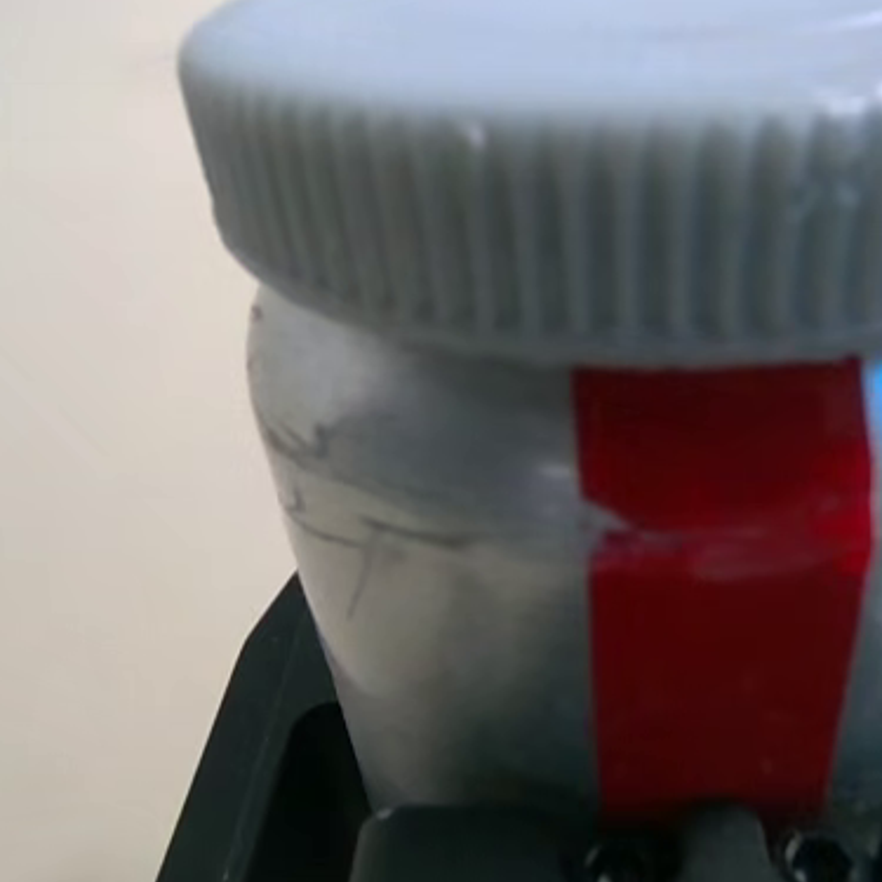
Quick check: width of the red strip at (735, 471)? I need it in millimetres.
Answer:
17 mm
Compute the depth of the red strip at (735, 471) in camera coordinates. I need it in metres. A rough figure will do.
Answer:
0.06 m
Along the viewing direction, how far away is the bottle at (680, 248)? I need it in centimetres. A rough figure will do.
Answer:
5 cm
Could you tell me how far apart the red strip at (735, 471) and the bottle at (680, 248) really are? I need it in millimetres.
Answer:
14 mm
